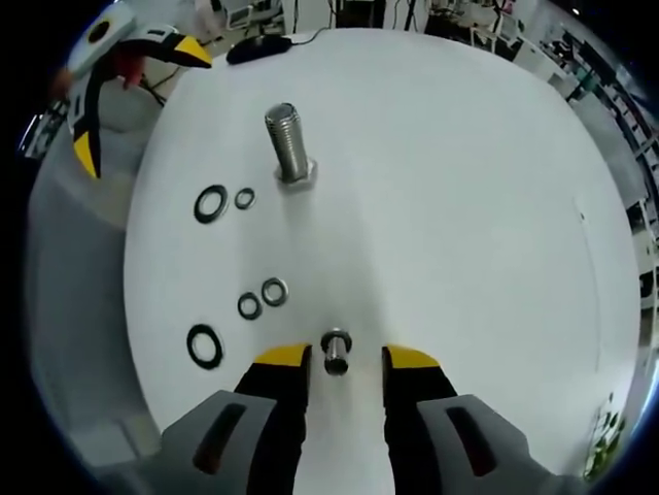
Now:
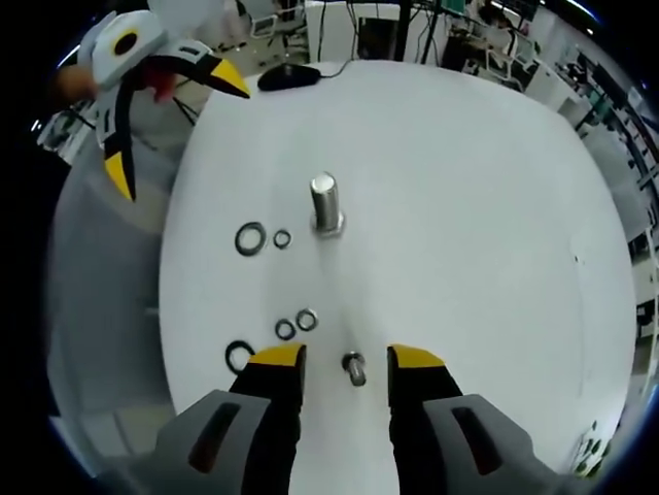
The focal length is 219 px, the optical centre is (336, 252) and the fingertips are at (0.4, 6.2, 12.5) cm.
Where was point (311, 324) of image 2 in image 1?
[279, 296]
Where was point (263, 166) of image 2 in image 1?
[227, 129]
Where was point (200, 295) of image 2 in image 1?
[161, 276]
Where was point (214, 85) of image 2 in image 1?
[178, 60]
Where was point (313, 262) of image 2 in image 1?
[280, 221]
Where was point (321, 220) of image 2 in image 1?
[285, 166]
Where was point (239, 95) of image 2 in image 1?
[202, 66]
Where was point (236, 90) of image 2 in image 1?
[198, 61]
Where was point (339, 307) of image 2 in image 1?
[313, 275]
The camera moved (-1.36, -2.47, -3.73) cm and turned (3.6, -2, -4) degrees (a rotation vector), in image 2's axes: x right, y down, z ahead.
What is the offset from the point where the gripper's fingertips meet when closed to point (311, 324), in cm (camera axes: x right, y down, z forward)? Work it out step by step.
Match in image 1: (279, 296)
Lens distortion: small
Without the rotation = (279, 296) rotated by (-3.6, 2, 4) degrees = (283, 306)
Disparity in x = 283 - 311 = -28 px
Pixels from centre = 283 - 336 = -53 px
Depth = (focal length · move right - pixels from centre · move ahead) / disparity = (219 · (-1.36) - (-53) · (-3.73)) / (-28) = (-297.84 - 197.69) / (-28) = -495.53 / (-28) = 17.7 cm
Right of the camera ≈ -2.2 cm
Down from the camera ≈ 6.0 cm
From the fingertips = (right, down, depth) - fingertips = (-2.2, 6.0, 17.7) - (0.4, 6.2, 12.5) = (-2.6, -0.2, 5.2) cm
Is that point where the fingertips would close? no
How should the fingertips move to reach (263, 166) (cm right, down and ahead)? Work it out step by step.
Match in image 1: (227, 129)
Lens distortion: too large to triangulate
Depth ≈ 23.5 cm
Right of the camera ≈ -8.8 cm
Down from the camera ≈ -10.2 cm
From the fingertips = (right, down, depth) - fingertips = (-8.8, -10.2, 23.5) - (0.4, 6.2, 12.5) = (-9.2, -16.4, 11.0) cm
Is that point where the fingertips would close? no
